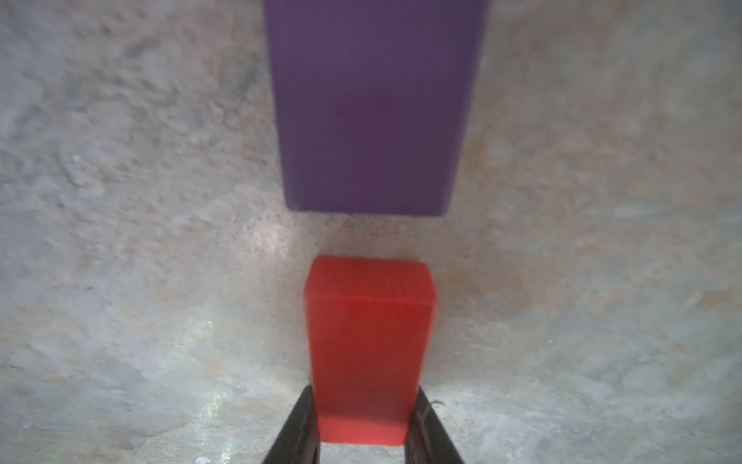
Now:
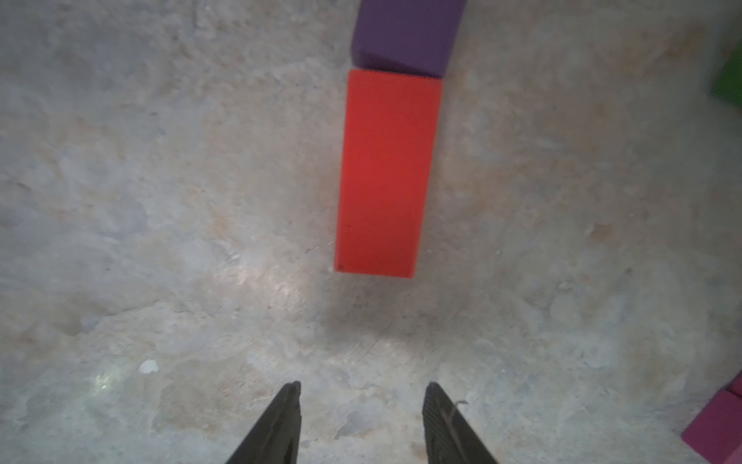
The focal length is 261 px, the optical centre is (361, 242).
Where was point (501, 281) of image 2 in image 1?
[555, 366]
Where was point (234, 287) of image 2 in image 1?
[250, 407]
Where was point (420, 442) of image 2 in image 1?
out of view
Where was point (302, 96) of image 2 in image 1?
[247, 232]
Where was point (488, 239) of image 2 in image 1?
[536, 332]
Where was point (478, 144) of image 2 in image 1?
[515, 234]
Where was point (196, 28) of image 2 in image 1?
[76, 186]
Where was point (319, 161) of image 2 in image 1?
[297, 295]
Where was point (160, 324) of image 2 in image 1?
[198, 437]
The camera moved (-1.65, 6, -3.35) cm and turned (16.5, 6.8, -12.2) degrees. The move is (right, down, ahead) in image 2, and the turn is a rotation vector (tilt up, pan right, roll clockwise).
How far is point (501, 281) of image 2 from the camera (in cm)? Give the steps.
In image 1: (555, 366)
Lens distortion: small, but non-square pixels can throw off triangulation
Depth ~ 11.2 cm
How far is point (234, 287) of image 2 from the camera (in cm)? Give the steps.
In image 1: (250, 407)
Lens distortion: small, but non-square pixels can throw off triangulation
Depth ~ 11.3 cm
